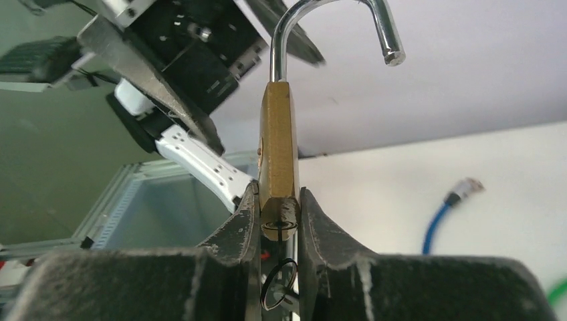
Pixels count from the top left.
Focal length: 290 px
Operator: Estimate depth: the surface at column 438, row 70. Give it in centimeters. Round it.
Robot: 65 cm
Operator: Estimate depth: the surface at column 216, row 166. Give it in centimeters. Round it.
Robot: 52 cm
Operator: Estimate depth: the surface at column 128, row 170. Give it in centimeters. Round it.
Robot: 91 cm
Operator: Estimate depth: the surface at column 88, row 150. Give it in centimeters. Round it.
Robot: 127 cm
Operator: Estimate depth: the surface at column 194, row 124. Give it in centimeters. Round it.
Robot: 18 cm
Operator: Estimate depth: the surface at column 81, row 128. Give it in centimeters. Round it.
Robot: 119 cm
